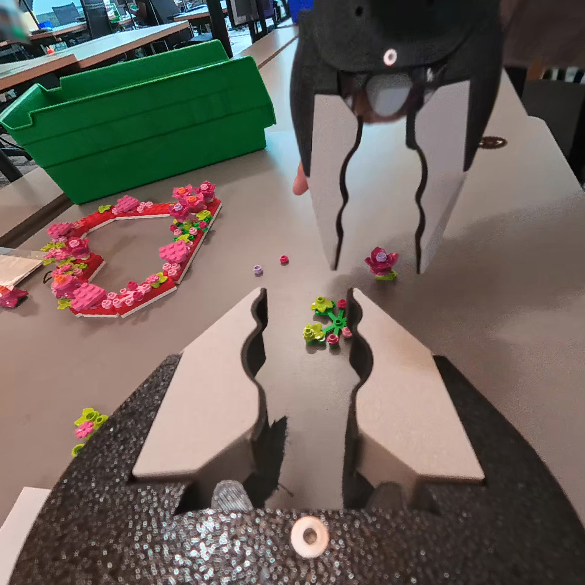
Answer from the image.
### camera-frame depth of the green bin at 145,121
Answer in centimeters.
Approximately 39.5cm.

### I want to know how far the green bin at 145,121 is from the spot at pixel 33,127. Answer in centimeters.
Approximately 11.2cm.

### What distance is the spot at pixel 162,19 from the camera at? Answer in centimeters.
Approximately 390.1cm.

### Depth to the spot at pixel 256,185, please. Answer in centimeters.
Approximately 39.0cm.

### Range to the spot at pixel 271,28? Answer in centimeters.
Approximately 155.8cm.

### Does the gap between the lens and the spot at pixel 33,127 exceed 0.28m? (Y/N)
Y.

